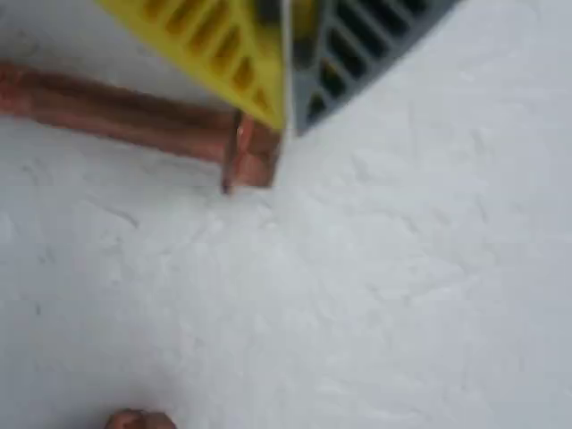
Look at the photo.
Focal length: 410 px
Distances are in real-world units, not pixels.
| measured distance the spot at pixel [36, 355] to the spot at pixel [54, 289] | 1 inch |
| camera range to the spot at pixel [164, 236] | 6 inches |
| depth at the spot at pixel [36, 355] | 6 inches |
